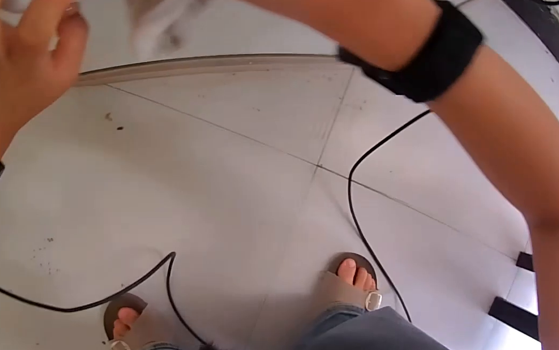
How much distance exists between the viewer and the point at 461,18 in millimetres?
139

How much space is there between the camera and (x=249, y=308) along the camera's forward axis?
49.3 centimetres

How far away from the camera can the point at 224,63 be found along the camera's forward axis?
479 millimetres

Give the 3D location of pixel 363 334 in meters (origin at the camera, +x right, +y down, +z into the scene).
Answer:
(0.094, 0.175, 0.326)

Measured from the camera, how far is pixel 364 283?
496mm

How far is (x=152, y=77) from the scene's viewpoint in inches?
17.94

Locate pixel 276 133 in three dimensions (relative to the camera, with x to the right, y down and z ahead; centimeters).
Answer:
(-0.5, -6.5, 50.9)

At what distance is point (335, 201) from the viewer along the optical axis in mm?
523

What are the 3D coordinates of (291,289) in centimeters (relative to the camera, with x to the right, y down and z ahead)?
(1.8, 18.1, 50.2)

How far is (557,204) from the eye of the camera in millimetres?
143

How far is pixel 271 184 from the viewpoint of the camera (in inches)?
20.12

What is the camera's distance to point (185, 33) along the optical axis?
0.658 feet
